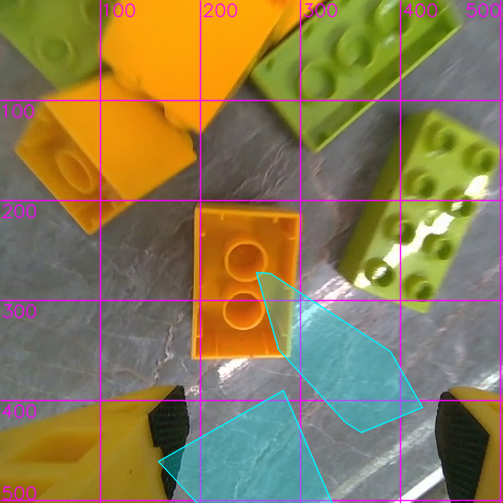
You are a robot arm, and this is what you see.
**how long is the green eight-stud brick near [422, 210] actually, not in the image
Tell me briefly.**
Roughly 6.3 centimeters.

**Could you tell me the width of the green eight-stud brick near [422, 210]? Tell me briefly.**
That'd be about 3.5 centimeters.

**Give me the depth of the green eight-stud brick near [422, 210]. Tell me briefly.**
About 13.9 centimeters from the camera.

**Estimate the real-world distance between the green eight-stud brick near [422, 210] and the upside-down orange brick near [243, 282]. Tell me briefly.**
About 6.4 centimeters, straight-line.

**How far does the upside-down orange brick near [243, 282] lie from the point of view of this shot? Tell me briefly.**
12.9 centimeters from the camera.

